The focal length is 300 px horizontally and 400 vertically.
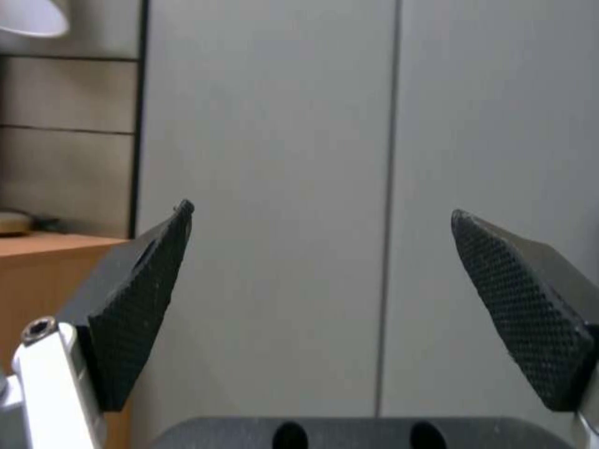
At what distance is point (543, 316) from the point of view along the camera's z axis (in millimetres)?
79

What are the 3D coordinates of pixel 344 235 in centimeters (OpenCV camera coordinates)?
(9.2, 1.8, 63.4)

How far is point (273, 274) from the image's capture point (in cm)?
64.9

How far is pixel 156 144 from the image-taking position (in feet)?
2.193

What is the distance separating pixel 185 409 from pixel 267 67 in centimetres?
59.3

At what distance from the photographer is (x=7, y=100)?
27.59 inches

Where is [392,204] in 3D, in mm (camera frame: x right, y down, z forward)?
(188, -30, 624)

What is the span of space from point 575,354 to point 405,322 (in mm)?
589

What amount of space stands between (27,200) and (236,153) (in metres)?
0.510

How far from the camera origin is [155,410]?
680mm

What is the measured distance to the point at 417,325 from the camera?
2.044 feet

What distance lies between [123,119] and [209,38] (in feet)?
0.776

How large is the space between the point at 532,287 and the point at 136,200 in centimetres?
73.5

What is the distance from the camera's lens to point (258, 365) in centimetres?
65.7

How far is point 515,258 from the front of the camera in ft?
0.291

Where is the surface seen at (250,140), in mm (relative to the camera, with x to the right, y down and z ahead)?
(-107, -135, 649)

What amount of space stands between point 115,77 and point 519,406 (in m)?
1.007

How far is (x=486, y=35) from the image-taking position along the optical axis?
597mm
